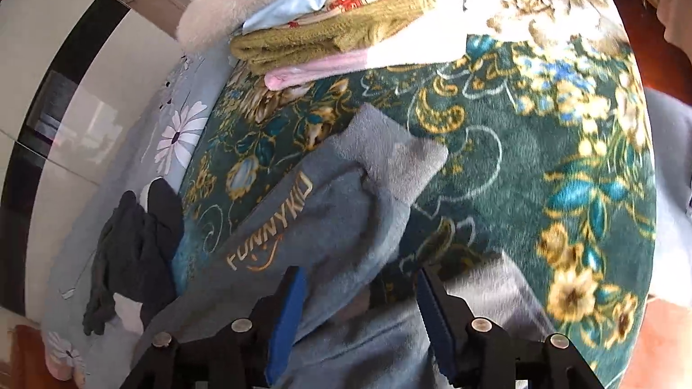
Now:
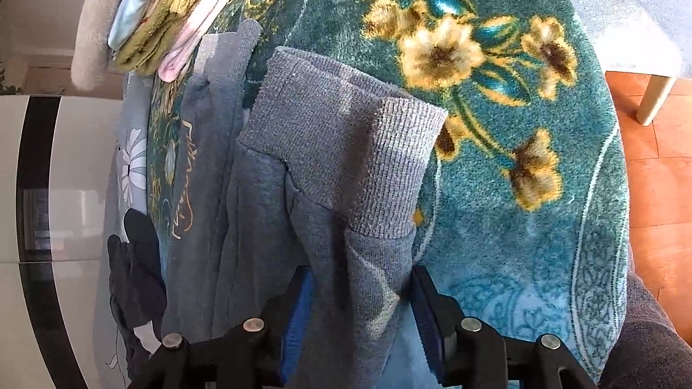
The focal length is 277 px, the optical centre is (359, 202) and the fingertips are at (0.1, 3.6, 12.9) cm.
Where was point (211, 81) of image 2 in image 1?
[370, 176]
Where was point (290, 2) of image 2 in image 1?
[481, 151]
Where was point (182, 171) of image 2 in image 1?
[268, 210]
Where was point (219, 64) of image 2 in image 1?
[391, 169]
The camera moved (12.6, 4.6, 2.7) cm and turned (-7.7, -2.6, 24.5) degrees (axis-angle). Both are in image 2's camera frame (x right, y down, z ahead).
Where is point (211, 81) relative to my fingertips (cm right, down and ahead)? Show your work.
Match in image 1: (370, 176)
Lens distortion: too large to triangulate
Depth ≈ 18.5 cm
Right of the camera ≈ -11.9 cm
Down from the camera ≈ -9.8 cm
Offset = (right, down, depth) − fingertips = (-11.9, -9.8, 18.5) − (0.1, 3.6, 12.9) = (-12.0, -13.4, 5.6) cm
Between the fingers? no
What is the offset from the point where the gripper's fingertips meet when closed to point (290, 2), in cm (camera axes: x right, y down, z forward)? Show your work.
Match in image 1: (481, 151)
Lens distortion: too large to triangulate
Depth ≈ 16.3 cm
Right of the camera ≈ -5.2 cm
Down from the camera ≈ -15.1 cm
Offset = (right, down, depth) − fingertips = (-5.2, -15.1, 16.3) − (0.1, 3.6, 12.9) = (-5.3, -18.7, 3.4) cm
Between the fingers? no
